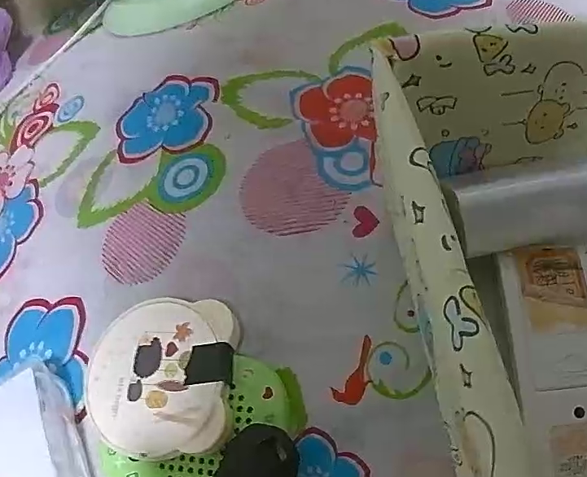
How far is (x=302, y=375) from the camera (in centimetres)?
21.4

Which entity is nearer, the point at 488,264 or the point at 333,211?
the point at 488,264

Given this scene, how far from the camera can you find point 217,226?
0.268 meters

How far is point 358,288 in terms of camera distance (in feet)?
0.754

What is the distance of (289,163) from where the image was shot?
280mm

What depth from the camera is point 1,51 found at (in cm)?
43.2

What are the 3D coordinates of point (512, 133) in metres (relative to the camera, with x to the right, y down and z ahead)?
(0.091, -0.049, 0.199)

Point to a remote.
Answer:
(570, 374)

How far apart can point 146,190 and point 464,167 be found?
0.606 ft

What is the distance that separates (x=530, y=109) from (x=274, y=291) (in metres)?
0.142

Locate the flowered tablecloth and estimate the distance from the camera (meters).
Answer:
[211,242], 0.263 meters

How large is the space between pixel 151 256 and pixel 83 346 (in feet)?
0.200

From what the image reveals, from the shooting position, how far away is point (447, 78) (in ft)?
0.577

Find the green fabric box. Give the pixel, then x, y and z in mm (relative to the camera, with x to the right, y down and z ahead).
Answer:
(546,97), at (99, -63, 182)

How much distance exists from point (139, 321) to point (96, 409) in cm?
4.7

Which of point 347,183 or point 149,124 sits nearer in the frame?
point 347,183

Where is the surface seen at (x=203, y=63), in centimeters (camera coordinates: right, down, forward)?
(-6.9, -13.3, 35.7)

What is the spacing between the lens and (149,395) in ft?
0.682

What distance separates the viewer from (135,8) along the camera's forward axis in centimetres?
40.7

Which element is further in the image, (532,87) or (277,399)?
(277,399)
